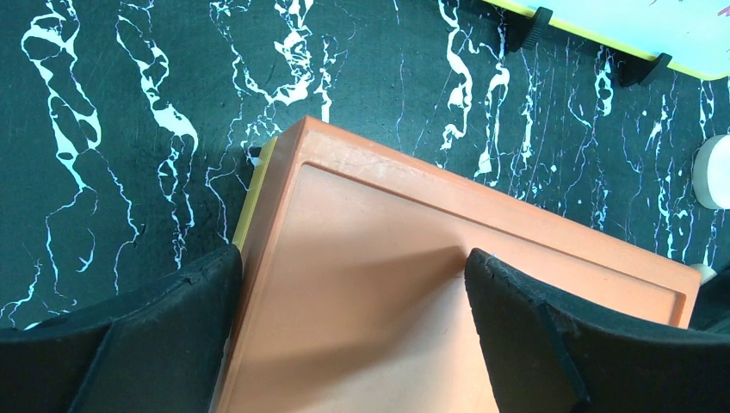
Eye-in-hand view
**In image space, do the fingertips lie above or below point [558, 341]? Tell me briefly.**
The fingertips appear above point [558, 341] in the picture.

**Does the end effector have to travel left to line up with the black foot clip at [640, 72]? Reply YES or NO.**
NO

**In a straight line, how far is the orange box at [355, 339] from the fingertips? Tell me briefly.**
0.032 m from the fingertips.

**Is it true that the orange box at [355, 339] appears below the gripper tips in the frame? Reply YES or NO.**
YES.

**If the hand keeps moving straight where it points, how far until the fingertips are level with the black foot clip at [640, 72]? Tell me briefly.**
Roughly 0.248 m ahead of the tips.

